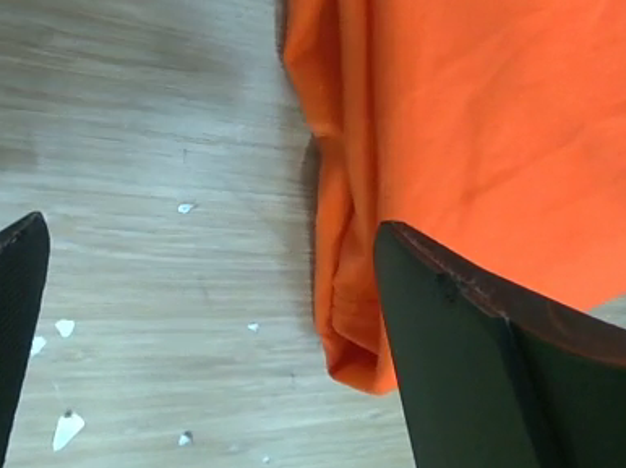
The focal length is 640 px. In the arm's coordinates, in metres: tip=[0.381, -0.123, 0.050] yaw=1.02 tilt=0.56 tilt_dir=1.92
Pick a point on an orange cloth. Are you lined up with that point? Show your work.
Orange cloth: pixel (514, 55)
Spot straight below the gripper: (168, 164)
Offset right in the image ≈ 0.096 m
Offset up in the image ≈ 0.029 m
Image right, in the arm's axes = (cos(yaw), sin(yaw)) = (cos(1.02), sin(1.02)) = (0.523, 0.852)
Image up, in the arm's axes = (-sin(yaw), cos(yaw)) = (-0.852, 0.523)
Move = offset right · image right + offset up · image up = 0.096 · (0.523, 0.852) + 0.029 · (-0.852, 0.523) = (0.026, 0.097) m
Goal = tip + move = (0.381, -0.123) + (0.026, 0.097) = (0.407, -0.026) m
Distance to move = √(0.026² + 0.097²) = 0.100 m
Lined up (within 0.02 m)? 0.100 ≥ 0.02, so no
